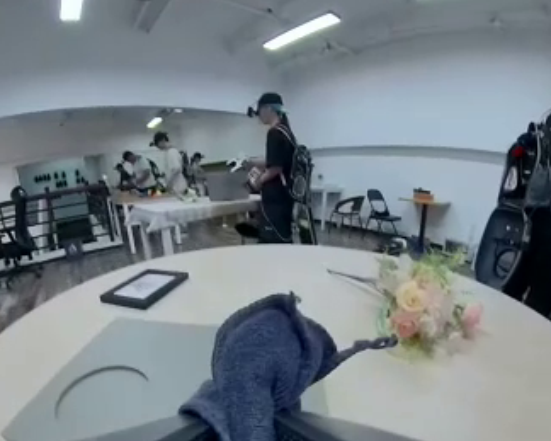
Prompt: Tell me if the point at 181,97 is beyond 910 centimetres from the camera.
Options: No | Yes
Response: No

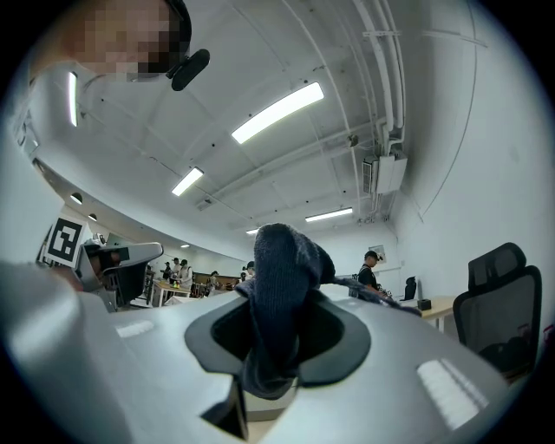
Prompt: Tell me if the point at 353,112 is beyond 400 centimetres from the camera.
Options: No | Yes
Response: No

